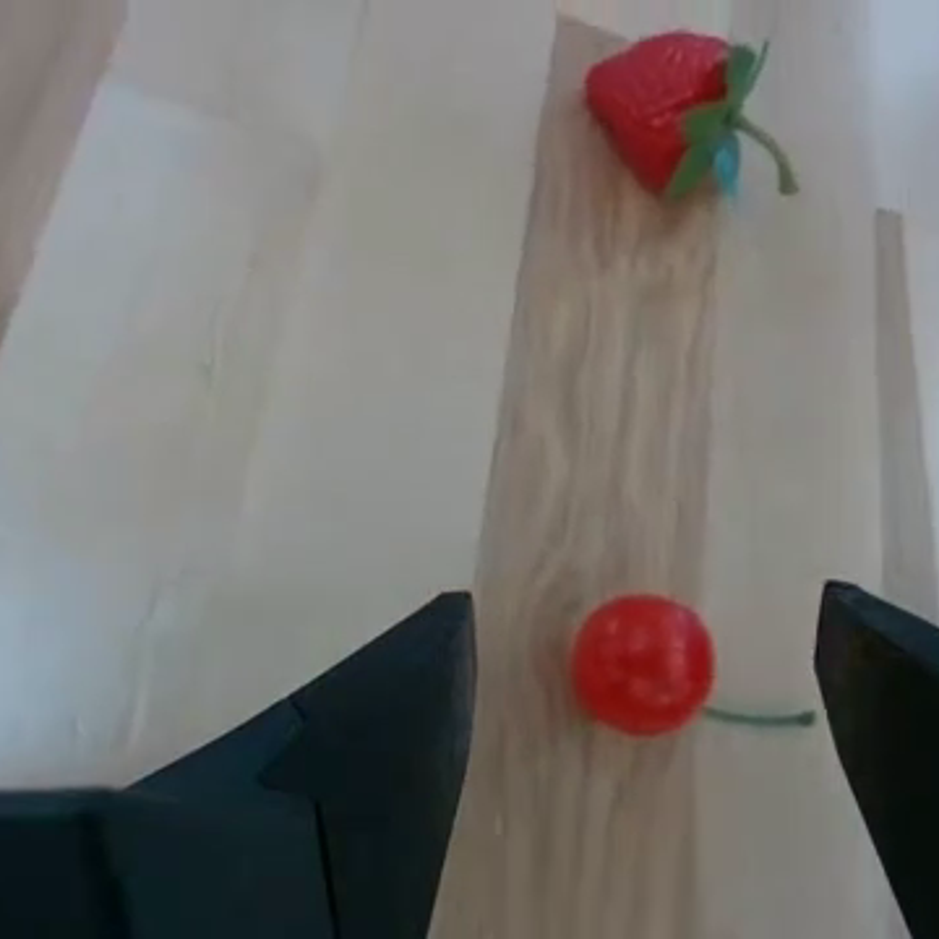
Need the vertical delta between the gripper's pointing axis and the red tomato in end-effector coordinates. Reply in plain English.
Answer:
In tool coordinates, the vertical delta from the gripper's pointing axis to the red tomato is 0.020 m down.
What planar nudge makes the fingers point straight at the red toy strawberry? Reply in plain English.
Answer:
For a straight-on approach to the red toy strawberry, shift the end effector 0.012 m right and 0.071 m up.
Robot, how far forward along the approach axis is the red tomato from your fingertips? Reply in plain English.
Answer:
The fingertips would draw even with the red tomato after a forward move of 0.030 m.
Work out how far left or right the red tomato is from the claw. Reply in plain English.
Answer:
Taken left-right from the claw, the red tomato is located 0.004 m right.
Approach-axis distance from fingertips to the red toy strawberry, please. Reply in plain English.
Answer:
The axial distance from the jaws to the red toy strawberry is 0.098 m.
